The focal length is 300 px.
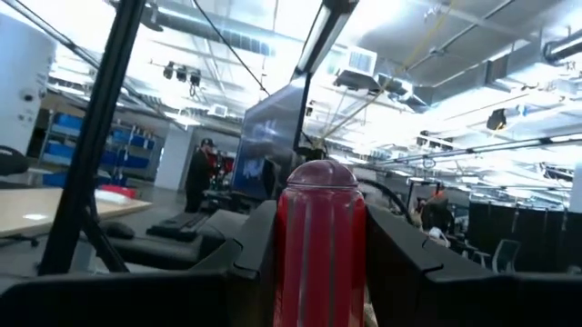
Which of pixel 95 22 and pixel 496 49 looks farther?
pixel 95 22

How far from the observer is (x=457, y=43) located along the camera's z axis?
309.5 cm

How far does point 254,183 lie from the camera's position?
48.12 inches

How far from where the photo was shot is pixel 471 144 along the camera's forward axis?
482.6 centimetres

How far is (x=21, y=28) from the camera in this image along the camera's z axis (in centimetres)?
327.2

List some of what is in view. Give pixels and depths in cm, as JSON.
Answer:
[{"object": "red-handled screwdriver", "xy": [320, 240], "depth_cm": 8.3}]

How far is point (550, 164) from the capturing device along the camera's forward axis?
14.895 ft

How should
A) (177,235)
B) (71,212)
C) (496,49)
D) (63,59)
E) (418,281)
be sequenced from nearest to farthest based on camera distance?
(418,281) < (71,212) < (177,235) < (496,49) < (63,59)

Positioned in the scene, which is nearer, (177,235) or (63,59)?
(177,235)

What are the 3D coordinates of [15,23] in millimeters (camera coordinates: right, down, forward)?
(-3085, -1565, 3224)

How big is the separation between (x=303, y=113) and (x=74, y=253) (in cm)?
65.2

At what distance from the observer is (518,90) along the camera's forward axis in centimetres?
318.3

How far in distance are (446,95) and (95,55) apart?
5.016 m

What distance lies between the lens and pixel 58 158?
4320 millimetres

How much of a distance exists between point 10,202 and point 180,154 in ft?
9.027

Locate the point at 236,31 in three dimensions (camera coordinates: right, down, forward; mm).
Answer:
(-619, -1424, 3116)

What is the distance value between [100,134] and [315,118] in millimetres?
4378

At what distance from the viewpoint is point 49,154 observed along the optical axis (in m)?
4.285
